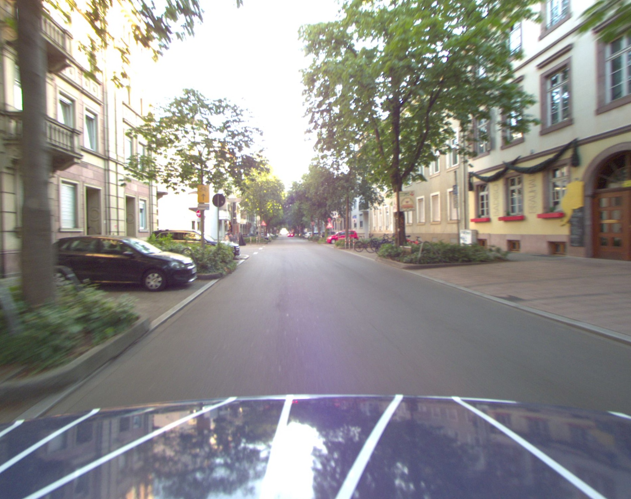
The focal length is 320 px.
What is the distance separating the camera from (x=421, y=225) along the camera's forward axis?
26.8 m

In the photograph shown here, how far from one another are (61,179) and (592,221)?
20.1m

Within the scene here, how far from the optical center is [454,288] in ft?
30.1

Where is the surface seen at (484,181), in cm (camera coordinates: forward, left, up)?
(1794, -891, 370)

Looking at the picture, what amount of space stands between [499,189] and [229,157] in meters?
13.7

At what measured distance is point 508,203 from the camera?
16.8m

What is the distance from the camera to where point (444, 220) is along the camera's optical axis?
22.9 meters

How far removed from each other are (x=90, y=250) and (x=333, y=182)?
19.1 metres

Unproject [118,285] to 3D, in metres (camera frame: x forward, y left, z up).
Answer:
(7.84, 5.05, -0.89)

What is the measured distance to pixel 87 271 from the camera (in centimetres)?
768

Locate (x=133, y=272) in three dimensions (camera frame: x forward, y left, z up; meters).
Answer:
(7.85, 4.66, -0.59)

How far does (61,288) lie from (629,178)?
1791 centimetres

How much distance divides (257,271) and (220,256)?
71.5 inches

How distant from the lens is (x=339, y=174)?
2492 cm

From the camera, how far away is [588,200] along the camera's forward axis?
1262 centimetres

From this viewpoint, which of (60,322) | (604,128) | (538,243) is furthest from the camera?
(538,243)

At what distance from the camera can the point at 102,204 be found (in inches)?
576

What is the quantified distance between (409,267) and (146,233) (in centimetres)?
1591

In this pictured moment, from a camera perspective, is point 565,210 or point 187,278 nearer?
point 187,278

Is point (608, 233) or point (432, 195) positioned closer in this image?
point (608, 233)

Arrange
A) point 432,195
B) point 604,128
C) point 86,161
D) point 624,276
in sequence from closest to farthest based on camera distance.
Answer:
point 624,276 → point 604,128 → point 86,161 → point 432,195

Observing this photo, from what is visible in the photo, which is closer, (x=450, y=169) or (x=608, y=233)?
(x=608, y=233)

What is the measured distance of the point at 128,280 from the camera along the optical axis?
7.88m
